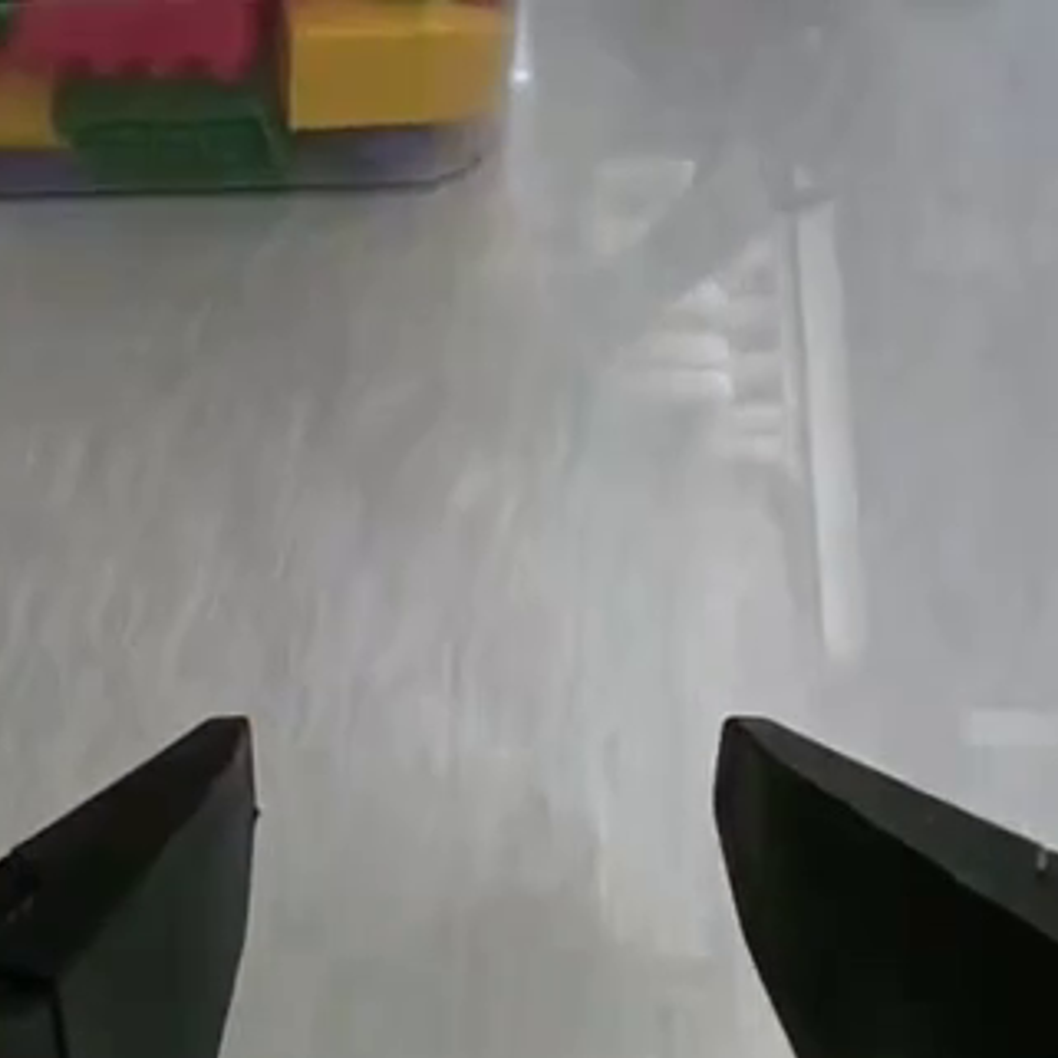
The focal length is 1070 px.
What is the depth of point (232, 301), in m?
0.329
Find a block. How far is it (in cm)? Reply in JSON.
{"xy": [393, 64], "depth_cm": 29.0}
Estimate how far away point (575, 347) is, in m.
0.309
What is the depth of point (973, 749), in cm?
26.0
